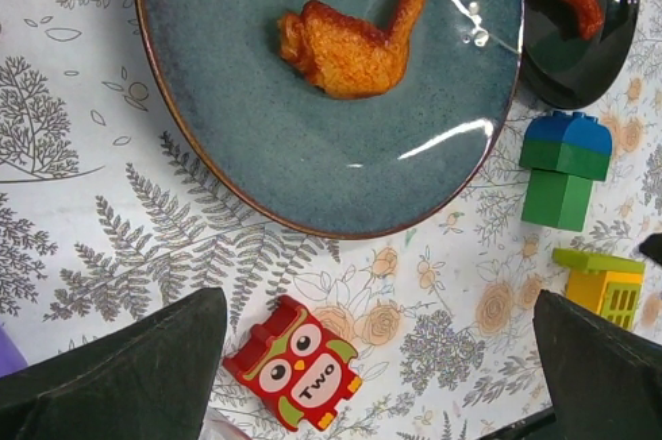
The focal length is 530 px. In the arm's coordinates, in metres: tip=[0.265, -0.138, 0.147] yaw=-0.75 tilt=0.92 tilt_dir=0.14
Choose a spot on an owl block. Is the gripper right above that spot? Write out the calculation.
Owl block: at (292, 362)
Where the gripper would land: (207, 232)
Error right in the image: about 0.033 m
Error up in the image: about -0.069 m
Image right, in the arm's axes = (cos(yaw), sin(yaw)) = (cos(-0.75), sin(-0.75)) = (0.732, -0.682)
Image up, in the arm's axes = (-sin(yaw), cos(yaw)) = (0.682, 0.732)
Move = error right * image right + error up * image up = 0.033 * (0.732, -0.682) + (-0.069) * (0.682, 0.732) = (-0.023, -0.073) m
Target = tip + move = (0.265, -0.138) + (-0.023, -0.073) = (0.242, -0.211) m
Distance to move = sqrt((-0.023)^2 + (-0.073)^2) = 0.077 m
Lined up (within 0.02 m)? 0.077 >= 0.02, so no
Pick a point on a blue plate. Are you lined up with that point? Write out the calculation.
Blue plate: at (334, 168)
Where the gripper would land: (207, 232)
Error right in the image: about 0.060 m
Error up in the image: about 0.028 m
Image right, in the arm's axes = (cos(yaw), sin(yaw)) = (cos(-0.75), sin(-0.75)) = (0.732, -0.682)
Image up, in the arm's axes = (-sin(yaw), cos(yaw)) = (0.682, 0.732)
Move = error right * image right + error up * image up = 0.060 * (0.732, -0.682) + 0.028 * (0.682, 0.732) = (0.063, -0.020) m
Target = tip + move = (0.265, -0.138) + (0.063, -0.020) = (0.328, -0.158) m
Distance to move = sqrt(0.063^2 + (-0.020)^2) = 0.066 m
Lined up (within 0.02 m)? 0.066 >= 0.02, so no
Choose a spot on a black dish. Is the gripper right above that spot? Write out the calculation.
Black dish: at (568, 72)
Where the gripper would land: (207, 232)
Error right in the image: about 0.255 m
Error up in the image: about 0.086 m
Image right, in the arm's axes = (cos(yaw), sin(yaw)) = (cos(-0.75), sin(-0.75)) = (0.732, -0.682)
Image up, in the arm's axes = (-sin(yaw), cos(yaw)) = (0.682, 0.732)
Move = error right * image right + error up * image up = 0.255 * (0.732, -0.682) + 0.086 * (0.682, 0.732) = (0.245, -0.111) m
Target = tip + move = (0.265, -0.138) + (0.245, -0.111) = (0.510, -0.249) m
Distance to move = sqrt(0.245^2 + (-0.111)^2) = 0.269 m
Lined up (within 0.02 m)? 0.269 >= 0.02, so no
